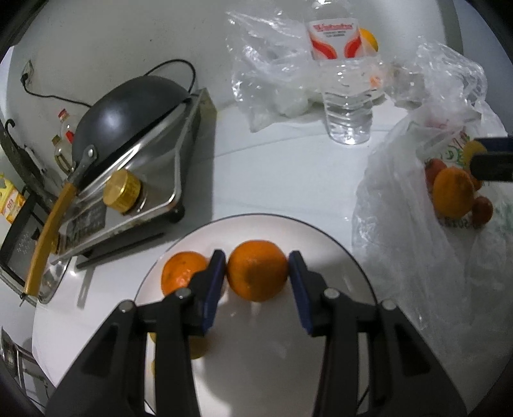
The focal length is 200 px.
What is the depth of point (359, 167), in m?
0.190
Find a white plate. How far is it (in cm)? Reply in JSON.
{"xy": [260, 365], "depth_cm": 9.6}
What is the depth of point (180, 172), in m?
0.163
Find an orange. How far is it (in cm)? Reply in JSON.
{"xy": [257, 269], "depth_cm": 10.1}
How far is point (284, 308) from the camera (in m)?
0.119
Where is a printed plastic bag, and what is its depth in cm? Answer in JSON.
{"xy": [399, 246], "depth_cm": 11.1}
